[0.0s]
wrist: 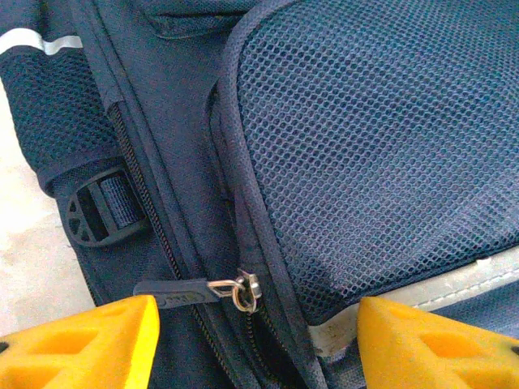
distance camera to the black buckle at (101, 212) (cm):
14
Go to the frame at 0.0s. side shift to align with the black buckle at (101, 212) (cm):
left by 7
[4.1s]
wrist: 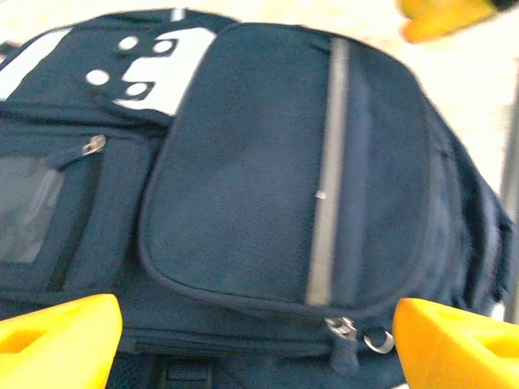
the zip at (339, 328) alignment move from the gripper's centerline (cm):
right by 4, down by 6
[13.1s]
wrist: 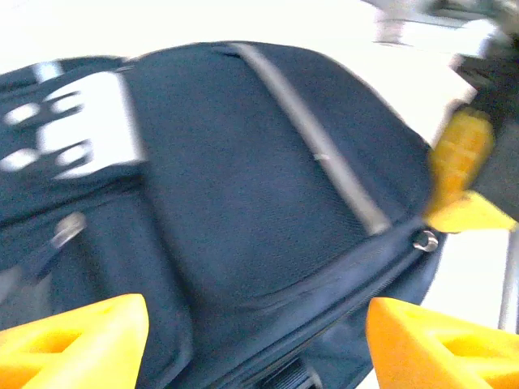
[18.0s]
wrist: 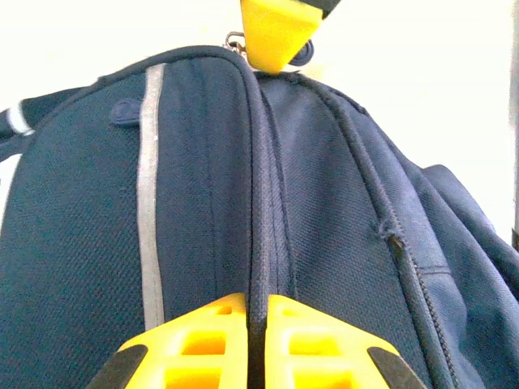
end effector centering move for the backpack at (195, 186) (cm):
left by 2, up by 2
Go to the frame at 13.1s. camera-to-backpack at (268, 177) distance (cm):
20
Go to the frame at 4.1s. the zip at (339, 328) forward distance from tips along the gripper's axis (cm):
5
